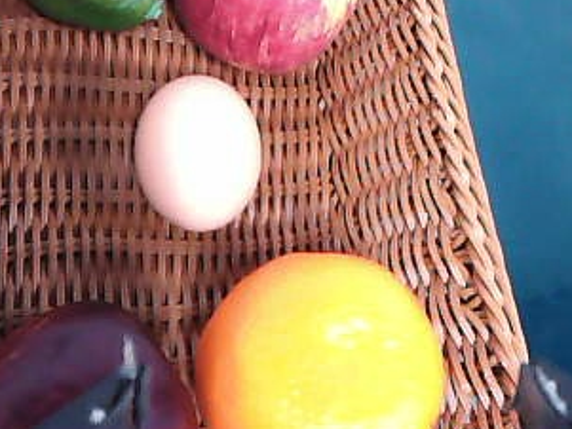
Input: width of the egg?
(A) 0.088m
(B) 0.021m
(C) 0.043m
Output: (C) 0.043m
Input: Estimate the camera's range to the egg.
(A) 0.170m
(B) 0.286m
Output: (B) 0.286m
